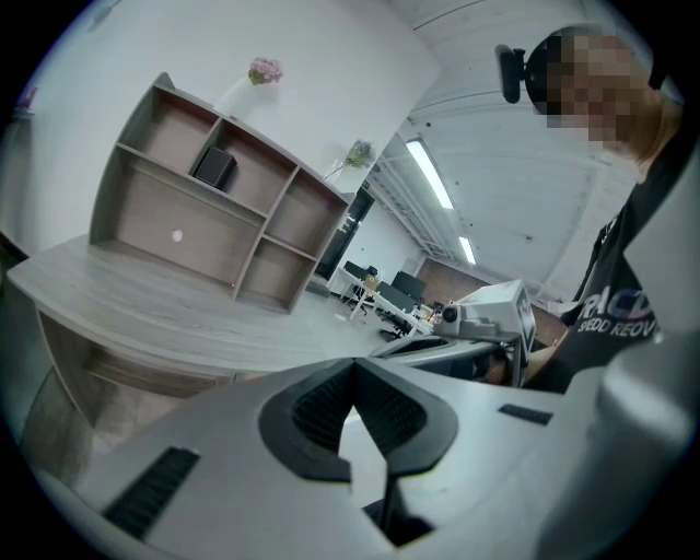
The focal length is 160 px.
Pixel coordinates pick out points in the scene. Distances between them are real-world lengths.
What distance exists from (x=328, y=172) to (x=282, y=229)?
1.022 feet

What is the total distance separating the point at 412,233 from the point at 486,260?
2.073 metres

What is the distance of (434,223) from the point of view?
3454mm

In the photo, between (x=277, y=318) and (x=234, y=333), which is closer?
(x=234, y=333)

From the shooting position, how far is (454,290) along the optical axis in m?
4.396

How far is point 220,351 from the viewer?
30.6cm

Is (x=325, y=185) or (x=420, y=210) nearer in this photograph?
(x=325, y=185)

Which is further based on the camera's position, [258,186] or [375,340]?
[375,340]

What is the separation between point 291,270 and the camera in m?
0.716

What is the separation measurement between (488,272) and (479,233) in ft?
6.019

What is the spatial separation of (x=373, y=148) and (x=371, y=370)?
742mm

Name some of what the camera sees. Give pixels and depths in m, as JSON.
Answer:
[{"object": "black box", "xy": [216, 166], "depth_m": 0.349}]

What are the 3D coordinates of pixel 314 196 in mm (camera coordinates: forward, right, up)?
(635, -145, 343)

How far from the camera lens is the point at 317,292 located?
3430 millimetres

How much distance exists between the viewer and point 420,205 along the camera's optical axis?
3.015 metres

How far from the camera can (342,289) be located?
155.06 inches

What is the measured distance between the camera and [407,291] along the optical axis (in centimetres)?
260.3

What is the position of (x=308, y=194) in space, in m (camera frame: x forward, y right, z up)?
(0.619, -0.165, 0.345)
